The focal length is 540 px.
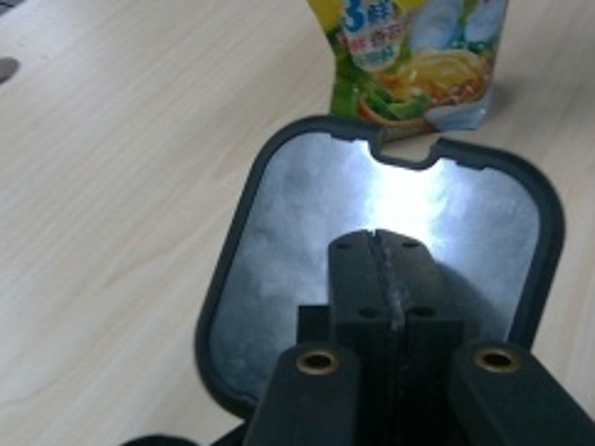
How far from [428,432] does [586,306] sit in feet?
0.570

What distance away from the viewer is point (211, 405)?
0.225 meters

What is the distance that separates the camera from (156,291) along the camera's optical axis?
270 mm

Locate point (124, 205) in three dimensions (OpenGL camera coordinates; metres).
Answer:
(-0.099, 0.010, -0.317)

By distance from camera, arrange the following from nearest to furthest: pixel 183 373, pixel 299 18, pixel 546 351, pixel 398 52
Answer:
pixel 546 351 < pixel 183 373 < pixel 398 52 < pixel 299 18

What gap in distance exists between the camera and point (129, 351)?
0.250m

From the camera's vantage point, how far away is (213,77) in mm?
390

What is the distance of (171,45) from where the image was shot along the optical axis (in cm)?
43.2

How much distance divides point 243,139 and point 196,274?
103 mm

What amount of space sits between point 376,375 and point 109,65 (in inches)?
16.17

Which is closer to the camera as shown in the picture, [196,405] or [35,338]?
[196,405]

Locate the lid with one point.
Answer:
(285,247)

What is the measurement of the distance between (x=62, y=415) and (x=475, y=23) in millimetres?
264

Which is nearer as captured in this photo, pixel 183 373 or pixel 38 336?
pixel 183 373

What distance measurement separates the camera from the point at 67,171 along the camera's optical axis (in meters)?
0.350

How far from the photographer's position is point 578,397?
196 mm

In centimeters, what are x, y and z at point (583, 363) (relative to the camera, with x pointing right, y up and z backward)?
(11.4, -5.6, -20.5)

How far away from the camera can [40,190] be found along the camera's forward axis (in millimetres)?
341
